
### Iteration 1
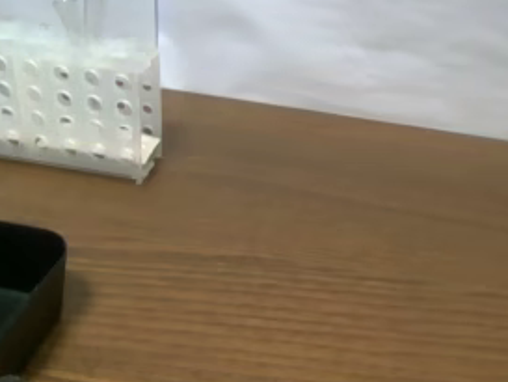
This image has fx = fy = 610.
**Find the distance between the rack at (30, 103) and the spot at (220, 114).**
roughly 18.3cm


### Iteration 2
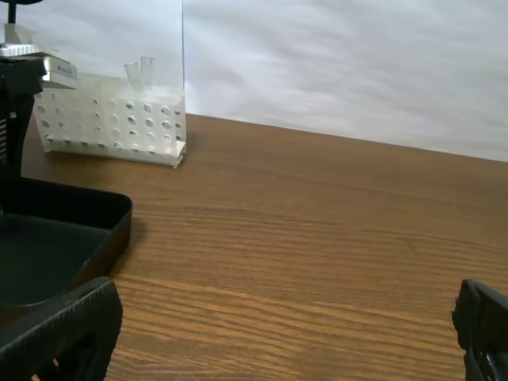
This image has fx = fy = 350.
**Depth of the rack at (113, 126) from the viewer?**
roughly 46.5cm


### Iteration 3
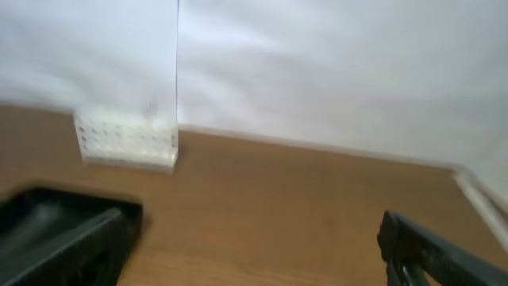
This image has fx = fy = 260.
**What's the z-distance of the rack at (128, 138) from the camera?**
roughly 49.8cm


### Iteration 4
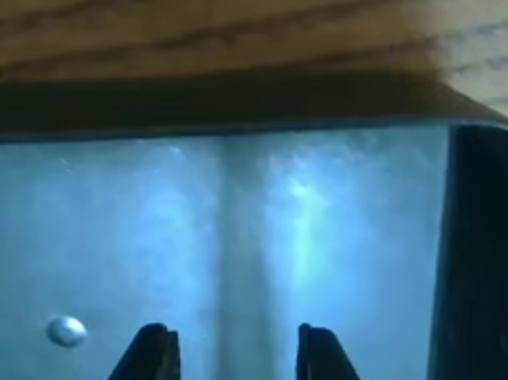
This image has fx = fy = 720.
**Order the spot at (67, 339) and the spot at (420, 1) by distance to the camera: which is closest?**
the spot at (420, 1)


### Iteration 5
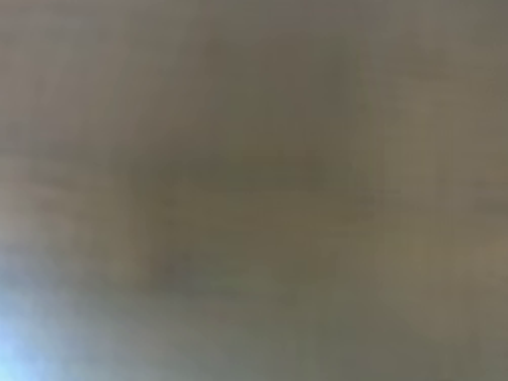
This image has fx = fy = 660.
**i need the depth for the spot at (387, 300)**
roughly 50.2cm

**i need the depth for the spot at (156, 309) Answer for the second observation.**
roughly 28.9cm

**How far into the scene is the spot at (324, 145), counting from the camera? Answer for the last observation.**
roughly 51.2cm

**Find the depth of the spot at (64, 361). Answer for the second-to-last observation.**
roughly 16.5cm

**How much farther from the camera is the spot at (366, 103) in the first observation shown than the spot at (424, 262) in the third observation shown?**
54.6cm

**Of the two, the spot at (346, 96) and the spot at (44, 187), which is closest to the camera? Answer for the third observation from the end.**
the spot at (44, 187)

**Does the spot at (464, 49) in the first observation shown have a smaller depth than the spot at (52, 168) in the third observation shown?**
no

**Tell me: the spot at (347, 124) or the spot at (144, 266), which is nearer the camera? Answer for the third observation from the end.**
the spot at (144, 266)

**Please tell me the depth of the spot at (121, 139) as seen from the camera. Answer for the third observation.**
roughly 49.9cm

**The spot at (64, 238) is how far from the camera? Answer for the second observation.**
roughly 35.0cm

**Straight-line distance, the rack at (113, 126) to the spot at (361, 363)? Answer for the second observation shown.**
roughly 39.8cm

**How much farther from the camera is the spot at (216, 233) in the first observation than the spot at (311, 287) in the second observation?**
11.1cm

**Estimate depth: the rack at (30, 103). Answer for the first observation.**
roughly 47.7cm

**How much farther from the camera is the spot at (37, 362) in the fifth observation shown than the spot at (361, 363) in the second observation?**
15.5cm

